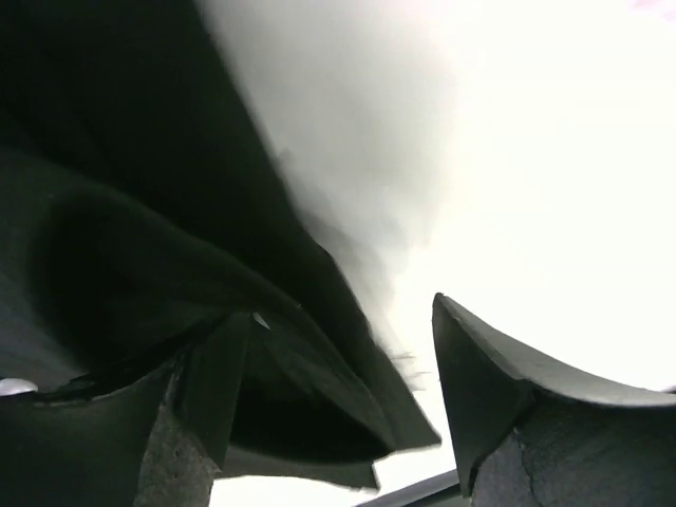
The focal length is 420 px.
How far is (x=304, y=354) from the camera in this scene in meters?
0.176

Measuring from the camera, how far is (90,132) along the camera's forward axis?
0.127m

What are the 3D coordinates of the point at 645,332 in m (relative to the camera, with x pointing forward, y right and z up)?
(0.200, 0.148, -0.038)

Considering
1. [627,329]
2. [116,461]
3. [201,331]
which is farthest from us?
[627,329]

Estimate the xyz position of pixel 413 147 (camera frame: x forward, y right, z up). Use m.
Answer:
(0.137, 0.023, 0.036)

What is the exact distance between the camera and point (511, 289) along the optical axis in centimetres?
18.1

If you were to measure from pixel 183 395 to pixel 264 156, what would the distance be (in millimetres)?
83

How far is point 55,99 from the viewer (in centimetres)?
12.0

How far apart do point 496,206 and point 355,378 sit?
0.098m

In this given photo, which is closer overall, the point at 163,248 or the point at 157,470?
the point at 157,470

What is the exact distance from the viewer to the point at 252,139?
0.135 metres

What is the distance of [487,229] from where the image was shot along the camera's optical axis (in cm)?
16.0

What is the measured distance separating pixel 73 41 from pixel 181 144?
0.038m

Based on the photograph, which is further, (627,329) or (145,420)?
(627,329)

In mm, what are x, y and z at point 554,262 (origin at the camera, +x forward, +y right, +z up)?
(171, 87, -3)

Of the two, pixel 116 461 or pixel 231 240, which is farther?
pixel 231 240

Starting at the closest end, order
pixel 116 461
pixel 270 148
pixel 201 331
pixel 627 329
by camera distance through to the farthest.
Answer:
1. pixel 116 461
2. pixel 201 331
3. pixel 270 148
4. pixel 627 329

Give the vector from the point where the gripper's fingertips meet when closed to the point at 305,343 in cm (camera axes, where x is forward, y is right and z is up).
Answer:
(2.2, -1.4, -1.8)

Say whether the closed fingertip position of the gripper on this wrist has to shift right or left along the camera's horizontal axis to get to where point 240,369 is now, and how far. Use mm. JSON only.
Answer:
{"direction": "left", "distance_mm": 31}

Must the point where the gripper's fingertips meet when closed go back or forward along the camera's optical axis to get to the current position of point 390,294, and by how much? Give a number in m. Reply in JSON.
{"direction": "forward", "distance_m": 0.034}

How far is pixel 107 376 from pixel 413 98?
10.9 cm

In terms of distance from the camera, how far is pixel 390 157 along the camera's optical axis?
0.140 m

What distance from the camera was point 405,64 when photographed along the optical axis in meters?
0.120

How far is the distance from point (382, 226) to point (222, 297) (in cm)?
6.7

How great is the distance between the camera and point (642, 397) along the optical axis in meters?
0.061

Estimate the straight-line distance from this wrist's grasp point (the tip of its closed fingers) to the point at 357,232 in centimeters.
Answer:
3.0

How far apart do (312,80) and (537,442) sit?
10.8cm
